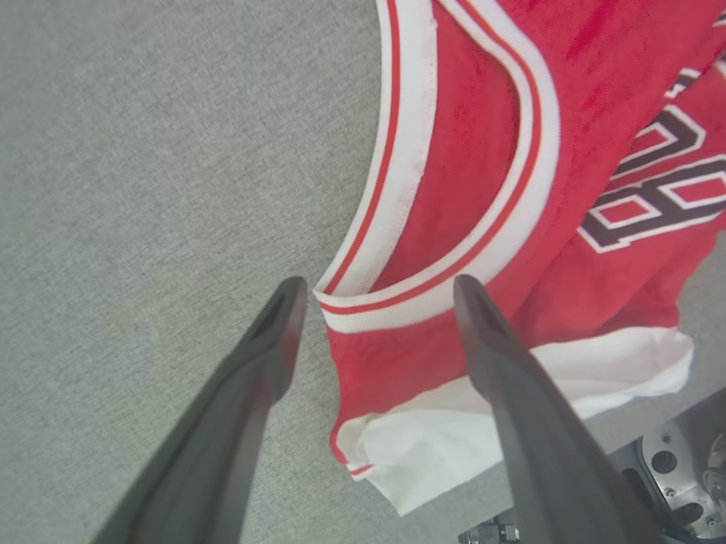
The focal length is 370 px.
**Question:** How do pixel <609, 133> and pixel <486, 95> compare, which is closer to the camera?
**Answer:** pixel <609, 133>

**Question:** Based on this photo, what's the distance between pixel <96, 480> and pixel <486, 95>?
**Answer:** approximately 26.4cm

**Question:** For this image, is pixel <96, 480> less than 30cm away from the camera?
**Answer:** yes

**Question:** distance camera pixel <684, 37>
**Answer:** approximately 11.7cm

